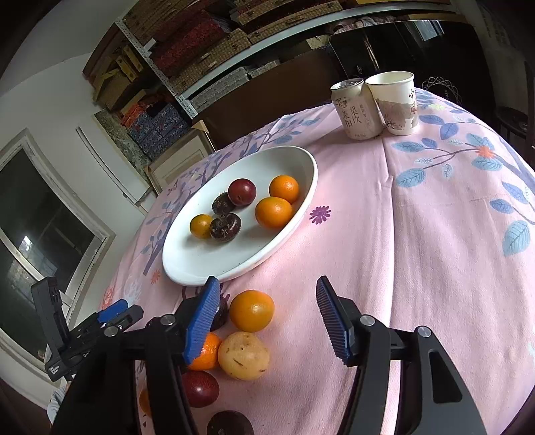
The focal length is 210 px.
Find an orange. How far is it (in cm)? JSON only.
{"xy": [251, 309], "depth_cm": 15.3}
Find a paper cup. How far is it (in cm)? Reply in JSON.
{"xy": [393, 89], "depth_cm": 17.7}
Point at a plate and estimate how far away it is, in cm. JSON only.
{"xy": [190, 259], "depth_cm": 28.1}
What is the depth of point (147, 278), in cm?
34.2
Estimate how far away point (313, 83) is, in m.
0.85
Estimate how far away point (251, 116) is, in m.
1.05
